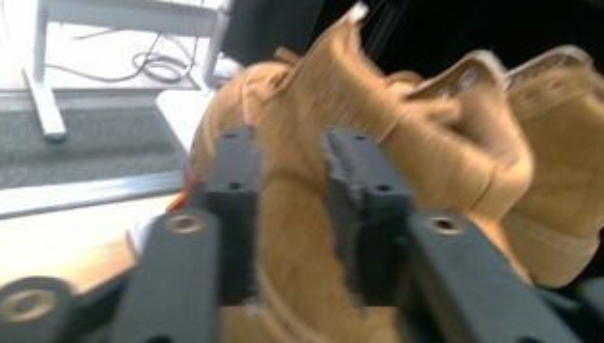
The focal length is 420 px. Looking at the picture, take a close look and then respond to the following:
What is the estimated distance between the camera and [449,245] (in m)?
0.069

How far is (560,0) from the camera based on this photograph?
122.7 cm

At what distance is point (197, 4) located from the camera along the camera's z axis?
1785 mm

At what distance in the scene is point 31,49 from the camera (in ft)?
4.991

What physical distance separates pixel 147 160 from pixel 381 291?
150.9 centimetres

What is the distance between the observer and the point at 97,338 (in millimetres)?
61

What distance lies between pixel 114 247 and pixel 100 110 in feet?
4.429

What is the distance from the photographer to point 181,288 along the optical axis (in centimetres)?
5.9

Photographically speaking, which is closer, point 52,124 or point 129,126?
point 52,124

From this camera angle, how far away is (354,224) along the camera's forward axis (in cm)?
8.4

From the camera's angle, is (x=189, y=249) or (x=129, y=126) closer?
(x=189, y=249)

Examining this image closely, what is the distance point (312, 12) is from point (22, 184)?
4.043 ft

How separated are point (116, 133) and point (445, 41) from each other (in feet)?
4.068

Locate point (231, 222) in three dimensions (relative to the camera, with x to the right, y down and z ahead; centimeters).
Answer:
(-1.4, 1.0, 8.4)

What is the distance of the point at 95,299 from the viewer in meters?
0.063

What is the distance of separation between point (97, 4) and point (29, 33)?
330 mm

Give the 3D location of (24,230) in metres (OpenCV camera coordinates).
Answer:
(-0.273, 0.058, 0.386)

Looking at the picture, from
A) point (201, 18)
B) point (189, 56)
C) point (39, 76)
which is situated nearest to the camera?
point (39, 76)

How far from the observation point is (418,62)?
158.1cm

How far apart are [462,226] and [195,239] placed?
0.153 ft

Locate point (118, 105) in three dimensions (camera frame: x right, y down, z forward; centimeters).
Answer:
(-75.7, -27.4, 165.4)

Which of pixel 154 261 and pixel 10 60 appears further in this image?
pixel 10 60

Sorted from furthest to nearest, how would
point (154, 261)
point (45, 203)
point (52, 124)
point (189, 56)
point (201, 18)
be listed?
point (189, 56) > point (201, 18) > point (52, 124) > point (45, 203) > point (154, 261)
